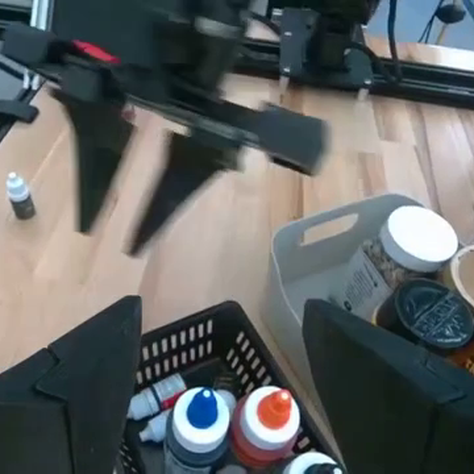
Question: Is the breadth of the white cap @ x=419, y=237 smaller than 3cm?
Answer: No

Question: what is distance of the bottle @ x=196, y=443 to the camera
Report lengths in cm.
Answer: 19.8cm

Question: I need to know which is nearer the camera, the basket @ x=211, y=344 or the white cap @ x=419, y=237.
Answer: The white cap

